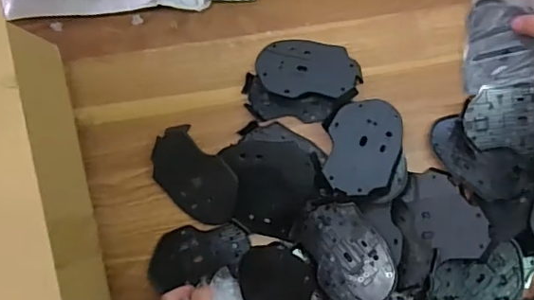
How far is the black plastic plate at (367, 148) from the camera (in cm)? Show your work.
Edges: (364, 99), (364, 196)
Actual size ≈ 10.2 cm
Apparent size = 196 − 99 = 97 px
Focal length ≈ 530 px
Distance from the camera = focal length × actual size / apparent size = 530 × 10.2 / 97 = 55.7 cm
